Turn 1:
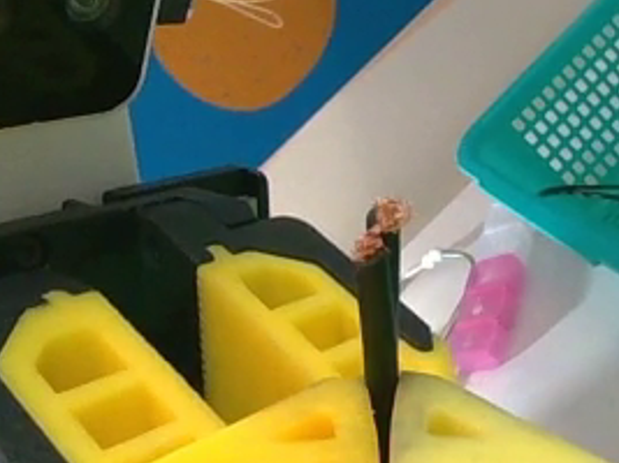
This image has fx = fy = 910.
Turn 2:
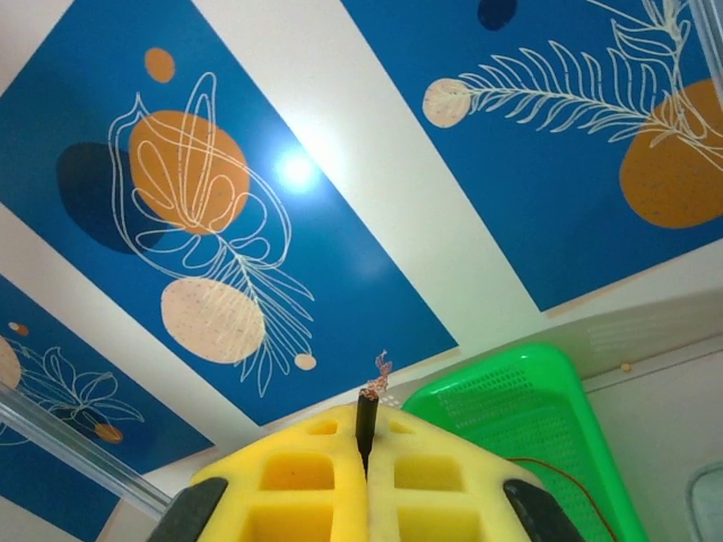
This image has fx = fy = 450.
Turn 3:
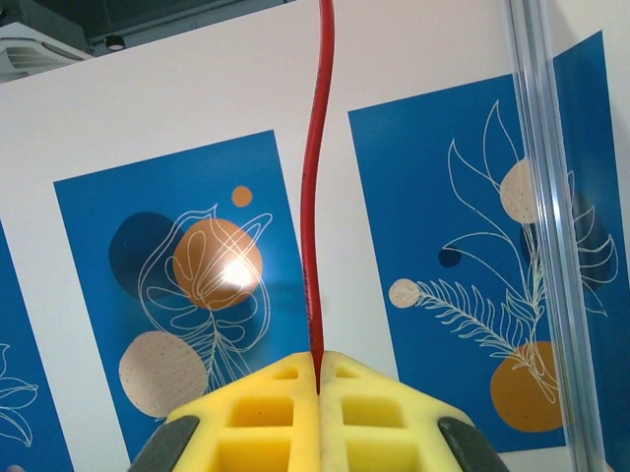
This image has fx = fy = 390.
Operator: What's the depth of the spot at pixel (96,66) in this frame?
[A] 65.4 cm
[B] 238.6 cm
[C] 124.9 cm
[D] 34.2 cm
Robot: A
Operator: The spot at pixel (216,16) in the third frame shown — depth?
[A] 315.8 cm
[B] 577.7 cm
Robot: A
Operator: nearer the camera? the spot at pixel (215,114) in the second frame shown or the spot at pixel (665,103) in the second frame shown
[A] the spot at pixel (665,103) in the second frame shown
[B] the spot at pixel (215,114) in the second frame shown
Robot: A
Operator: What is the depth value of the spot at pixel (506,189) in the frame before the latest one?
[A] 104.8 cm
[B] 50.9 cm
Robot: B
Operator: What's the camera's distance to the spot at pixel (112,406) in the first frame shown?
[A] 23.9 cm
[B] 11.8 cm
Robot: B
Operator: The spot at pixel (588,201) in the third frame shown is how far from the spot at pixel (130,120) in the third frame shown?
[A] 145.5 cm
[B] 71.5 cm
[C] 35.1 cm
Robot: B
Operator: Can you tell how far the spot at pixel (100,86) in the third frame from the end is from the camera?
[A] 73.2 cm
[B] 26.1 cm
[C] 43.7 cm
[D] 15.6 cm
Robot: D
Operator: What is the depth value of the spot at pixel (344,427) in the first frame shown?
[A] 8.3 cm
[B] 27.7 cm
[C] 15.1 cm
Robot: A
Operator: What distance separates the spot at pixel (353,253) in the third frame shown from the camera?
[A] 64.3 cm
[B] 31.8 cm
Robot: A
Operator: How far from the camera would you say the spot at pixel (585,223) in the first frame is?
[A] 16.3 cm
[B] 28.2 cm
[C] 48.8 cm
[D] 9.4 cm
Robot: C
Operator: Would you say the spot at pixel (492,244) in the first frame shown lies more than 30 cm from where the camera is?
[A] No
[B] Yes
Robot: B
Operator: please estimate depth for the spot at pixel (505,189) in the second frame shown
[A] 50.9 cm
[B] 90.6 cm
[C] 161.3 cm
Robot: A
